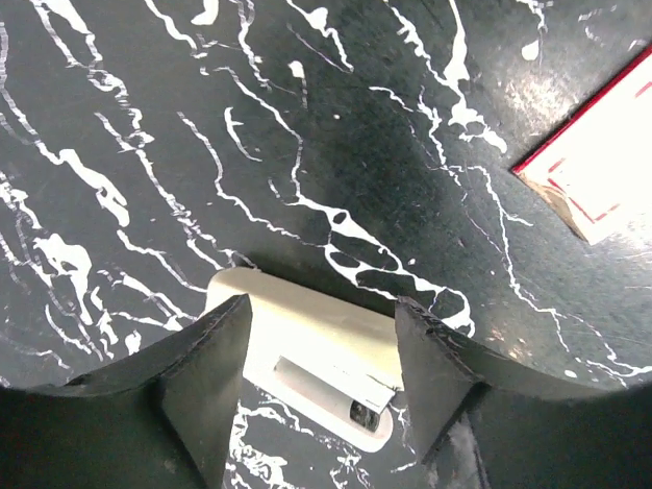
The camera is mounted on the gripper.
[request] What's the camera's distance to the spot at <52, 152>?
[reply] 21.9 centimeters
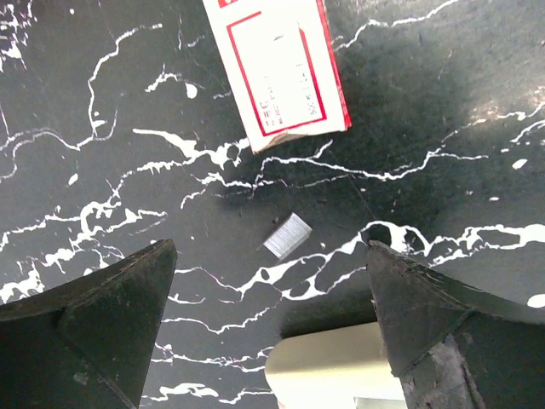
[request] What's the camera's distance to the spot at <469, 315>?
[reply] 7.4 centimeters
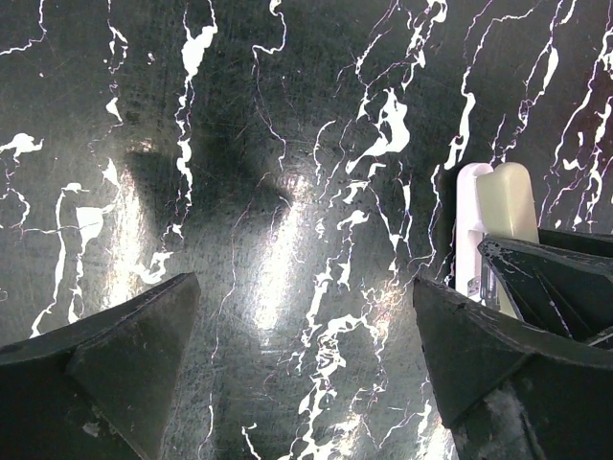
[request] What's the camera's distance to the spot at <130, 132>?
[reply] 19.8 centimeters
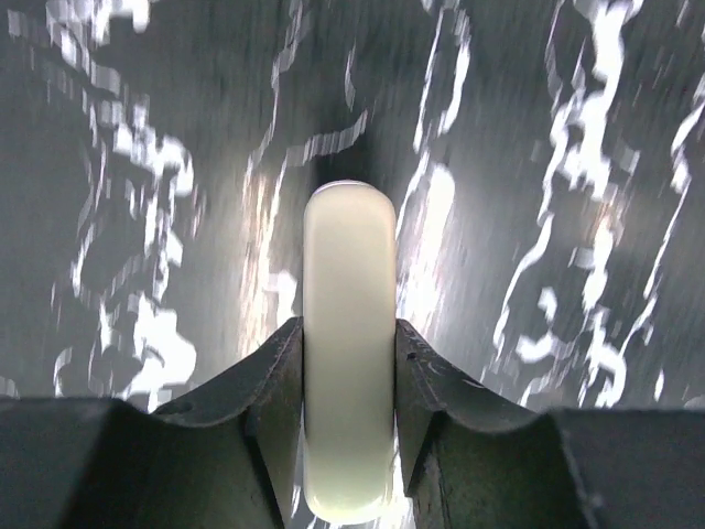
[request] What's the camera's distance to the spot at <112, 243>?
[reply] 16.9 centimeters
